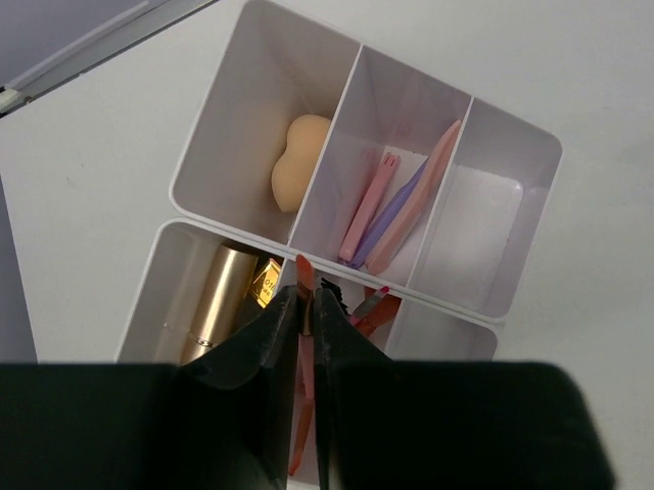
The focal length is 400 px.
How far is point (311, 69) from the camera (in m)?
0.201
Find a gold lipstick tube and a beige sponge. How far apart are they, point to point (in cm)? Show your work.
Gold lipstick tube: pixel (220, 296), depth ≈ 19.6 cm
Beige sponge: pixel (296, 163), depth ≈ 21.5 cm
Offset across the image ≈ 7.8 cm
Depth offset = 21.5 - 19.6 = 1.9 cm
Total distance = sqrt(offset across the image^2 + depth offset^2) = sqrt(7.8^2 + 1.9^2) = 8.0 cm
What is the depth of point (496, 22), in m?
0.266
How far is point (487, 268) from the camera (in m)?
0.251
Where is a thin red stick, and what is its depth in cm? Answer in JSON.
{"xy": [304, 274], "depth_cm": 15.3}
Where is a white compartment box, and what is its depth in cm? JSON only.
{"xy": [235, 102], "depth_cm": 17.7}
